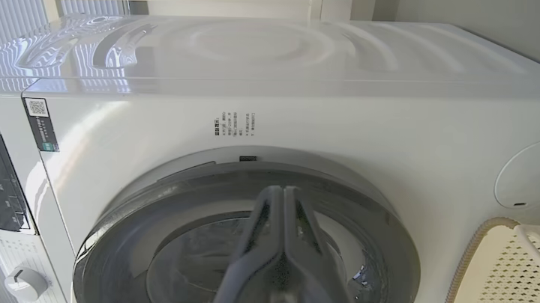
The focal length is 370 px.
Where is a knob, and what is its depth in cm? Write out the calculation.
Pixel: (27, 285)
Opposite edges: (12, 271), (38, 297)
Span in pixels = sqrt((38 - 12)^2 + (297 - 271)^2) = 37 px
Physical span ≈ 5.1 cm
Depth = focal length * physical span / span in pixels = 370 * 5.1 / 37 = 51.0 cm
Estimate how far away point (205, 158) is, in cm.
40.2
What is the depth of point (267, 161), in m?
0.398
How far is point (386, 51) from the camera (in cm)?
53.1
